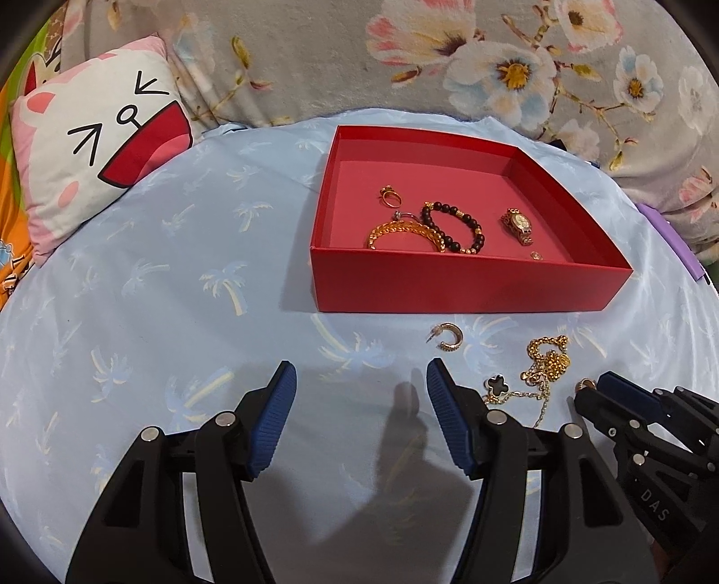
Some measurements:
Prompt: the depth at the point at (513, 402) (mm)? Just the number.
Response: 127

Prompt: Can you measure the point at (239, 81) to the point at (513, 402) (mm)? Just the number.
Response: 588

Prompt: What depth would a depth sensor at the camera report for the point at (397, 300) (mm)? Just the number.
Response: 157

Prompt: From where this photo was taken, how far away is the point at (397, 143) (mm)? Just the number.
Response: 302

Prompt: I need the actual distance from the point at (397, 143) to the point at (194, 128), not the on-screen one. Report lengths in mm. Just the number.
Response: 369

Prompt: Compute the depth of the point at (194, 128) in camera coordinates. Report lengths in mm. Just the number.
Response: 369

Prompt: Tell me which of the point at (466, 424) and the point at (221, 274) is more distant from the lens.
Response: point at (221, 274)

